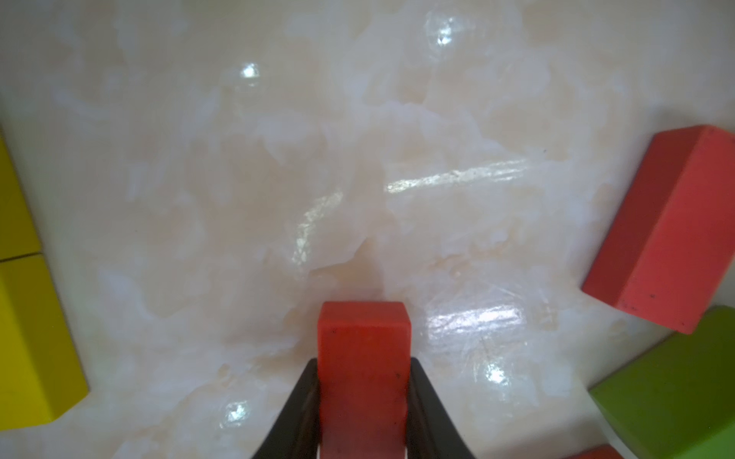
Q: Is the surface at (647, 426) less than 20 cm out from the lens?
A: yes
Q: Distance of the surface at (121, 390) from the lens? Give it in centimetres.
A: 11.4
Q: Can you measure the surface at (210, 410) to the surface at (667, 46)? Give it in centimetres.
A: 22.0
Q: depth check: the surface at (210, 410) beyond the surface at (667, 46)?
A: yes
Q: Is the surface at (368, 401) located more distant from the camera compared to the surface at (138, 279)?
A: no
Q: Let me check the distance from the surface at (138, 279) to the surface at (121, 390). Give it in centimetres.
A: 5.1
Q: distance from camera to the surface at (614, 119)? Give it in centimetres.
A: 9.1
